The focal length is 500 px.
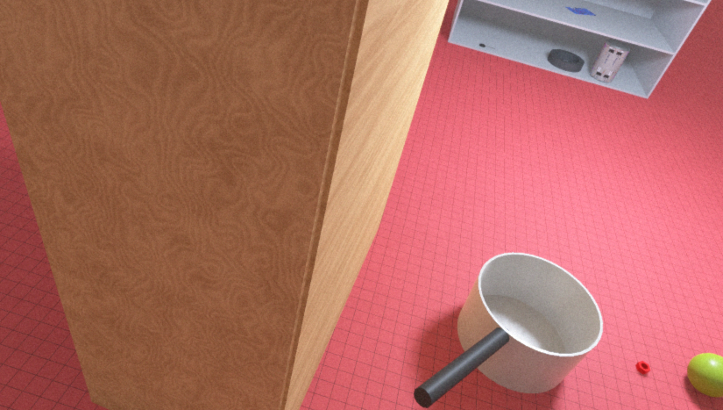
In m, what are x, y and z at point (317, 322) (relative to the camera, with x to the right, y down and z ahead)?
(-0.040, 0.107, 0.456)

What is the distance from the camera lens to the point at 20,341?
1.912 ft

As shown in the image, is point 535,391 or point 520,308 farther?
point 520,308

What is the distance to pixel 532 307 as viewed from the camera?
78.2cm

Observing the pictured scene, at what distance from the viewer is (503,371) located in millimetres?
653

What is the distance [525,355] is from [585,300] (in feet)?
0.487

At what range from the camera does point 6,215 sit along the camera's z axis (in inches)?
28.20

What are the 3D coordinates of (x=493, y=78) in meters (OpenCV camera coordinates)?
(0.374, -0.357, 1.420)

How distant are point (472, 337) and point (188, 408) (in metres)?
0.372

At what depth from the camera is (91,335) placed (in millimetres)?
455

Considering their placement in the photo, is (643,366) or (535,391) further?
(643,366)

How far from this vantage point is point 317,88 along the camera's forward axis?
0.235 meters

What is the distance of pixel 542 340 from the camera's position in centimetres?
73.8

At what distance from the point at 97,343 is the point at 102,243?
150 mm

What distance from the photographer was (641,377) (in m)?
0.728

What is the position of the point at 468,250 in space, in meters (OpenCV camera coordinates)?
(0.183, 0.078, 0.857)

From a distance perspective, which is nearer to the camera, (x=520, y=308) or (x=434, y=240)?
(x=520, y=308)

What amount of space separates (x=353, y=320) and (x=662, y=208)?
0.775 metres

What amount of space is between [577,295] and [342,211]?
1.632ft

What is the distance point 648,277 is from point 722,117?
961 mm

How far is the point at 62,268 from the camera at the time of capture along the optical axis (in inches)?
15.78
